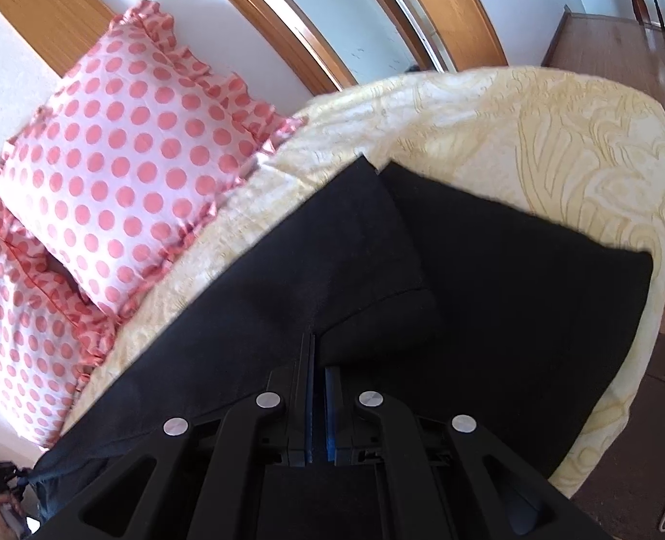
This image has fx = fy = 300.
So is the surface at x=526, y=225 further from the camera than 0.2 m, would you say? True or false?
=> False.
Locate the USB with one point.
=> This photo doesn't show any USB.
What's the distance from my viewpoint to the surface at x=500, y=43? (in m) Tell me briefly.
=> About 0.93 m.
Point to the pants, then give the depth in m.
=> x=488, y=290, 0.11 m
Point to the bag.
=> I can't see the bag here.
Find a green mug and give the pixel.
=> I can't answer that: there isn't a green mug in the photo.
